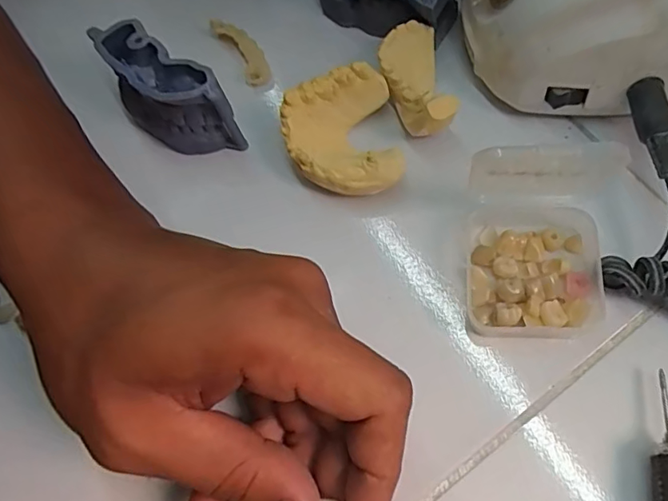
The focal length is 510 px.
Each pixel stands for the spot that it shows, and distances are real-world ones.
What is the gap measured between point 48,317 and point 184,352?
0.157 feet

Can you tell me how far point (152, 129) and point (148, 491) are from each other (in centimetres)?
16.5

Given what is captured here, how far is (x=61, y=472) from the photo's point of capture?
0.235 m

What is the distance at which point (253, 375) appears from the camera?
0.531 ft

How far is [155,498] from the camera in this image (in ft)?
0.719

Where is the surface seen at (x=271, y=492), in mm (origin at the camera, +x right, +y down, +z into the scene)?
(-18, 78, 178)

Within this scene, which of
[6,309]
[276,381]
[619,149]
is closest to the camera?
[276,381]

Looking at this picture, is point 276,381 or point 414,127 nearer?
point 276,381

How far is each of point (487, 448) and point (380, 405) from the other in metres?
0.066

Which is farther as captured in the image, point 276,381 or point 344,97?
point 344,97

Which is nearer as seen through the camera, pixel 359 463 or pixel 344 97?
pixel 359 463

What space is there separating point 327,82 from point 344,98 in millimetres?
11

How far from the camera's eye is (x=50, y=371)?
181mm

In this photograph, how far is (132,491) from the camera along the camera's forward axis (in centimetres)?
22.2

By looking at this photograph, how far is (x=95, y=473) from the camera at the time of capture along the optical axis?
22.8cm

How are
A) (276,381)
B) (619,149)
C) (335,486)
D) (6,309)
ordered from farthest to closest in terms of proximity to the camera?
(6,309) > (619,149) > (335,486) > (276,381)

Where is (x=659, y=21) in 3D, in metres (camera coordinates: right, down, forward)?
(0.132, -0.093, 0.183)

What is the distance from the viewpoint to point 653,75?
0.203 m

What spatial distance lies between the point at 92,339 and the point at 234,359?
0.045m

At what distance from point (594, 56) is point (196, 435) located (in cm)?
21.0

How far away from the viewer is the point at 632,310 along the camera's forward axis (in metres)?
0.203

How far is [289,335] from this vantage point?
0.159m

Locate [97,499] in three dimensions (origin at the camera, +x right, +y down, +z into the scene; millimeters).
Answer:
(-88, 95, 225)
